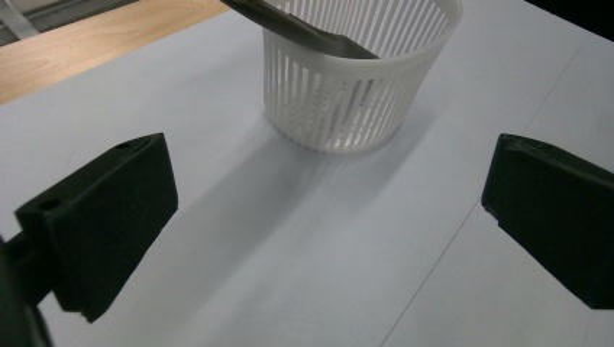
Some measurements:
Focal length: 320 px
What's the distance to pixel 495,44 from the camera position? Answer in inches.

14.2 inches

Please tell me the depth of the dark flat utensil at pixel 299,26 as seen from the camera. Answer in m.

0.133 meters

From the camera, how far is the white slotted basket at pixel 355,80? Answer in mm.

170 millimeters

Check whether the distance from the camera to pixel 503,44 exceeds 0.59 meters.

no

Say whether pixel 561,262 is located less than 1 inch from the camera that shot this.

no

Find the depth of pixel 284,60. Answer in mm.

182 millimeters

